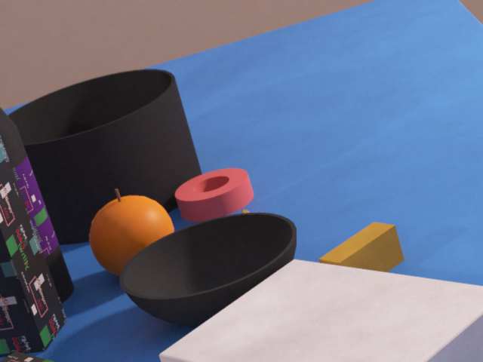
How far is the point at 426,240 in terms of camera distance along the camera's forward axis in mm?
1007

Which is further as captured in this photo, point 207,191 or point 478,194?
point 207,191

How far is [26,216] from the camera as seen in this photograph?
3.348ft

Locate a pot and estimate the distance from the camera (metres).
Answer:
(109, 151), 1.170 metres

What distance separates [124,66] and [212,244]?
277.4 cm

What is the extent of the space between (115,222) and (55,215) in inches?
5.71

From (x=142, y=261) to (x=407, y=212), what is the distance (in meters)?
0.205

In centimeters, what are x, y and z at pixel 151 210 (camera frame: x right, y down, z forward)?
(-6.9, 2.2, 107.5)

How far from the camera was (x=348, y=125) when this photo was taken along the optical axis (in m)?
1.288

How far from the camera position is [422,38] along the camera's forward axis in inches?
58.30

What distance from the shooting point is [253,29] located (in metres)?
3.709

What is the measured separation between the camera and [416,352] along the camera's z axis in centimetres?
78.3

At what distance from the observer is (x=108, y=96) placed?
52.01 inches

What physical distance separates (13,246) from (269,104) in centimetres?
47.7

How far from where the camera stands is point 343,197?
1127 mm

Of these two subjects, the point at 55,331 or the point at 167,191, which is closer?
the point at 55,331

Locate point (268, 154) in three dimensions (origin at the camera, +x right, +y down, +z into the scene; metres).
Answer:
(0.024, -0.024, 1.277)

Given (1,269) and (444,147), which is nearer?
(1,269)
